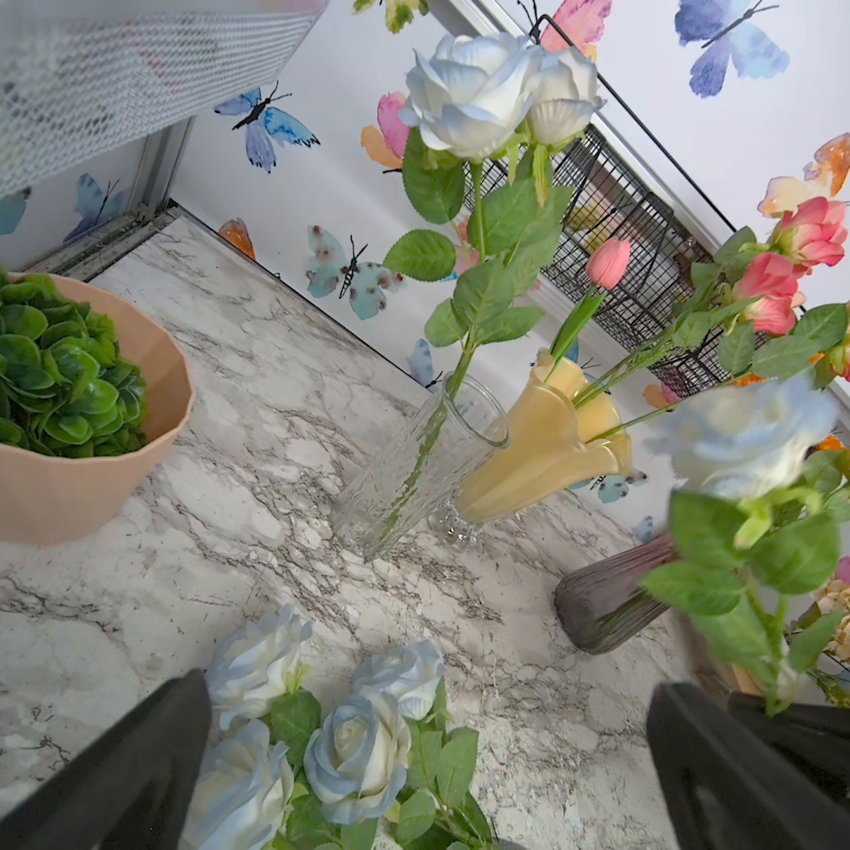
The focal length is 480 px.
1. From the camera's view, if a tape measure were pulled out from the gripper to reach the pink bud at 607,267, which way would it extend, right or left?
right
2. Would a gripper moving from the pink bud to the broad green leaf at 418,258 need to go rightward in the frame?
no
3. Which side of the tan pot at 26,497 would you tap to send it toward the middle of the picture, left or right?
left
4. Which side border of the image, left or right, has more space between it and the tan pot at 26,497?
right
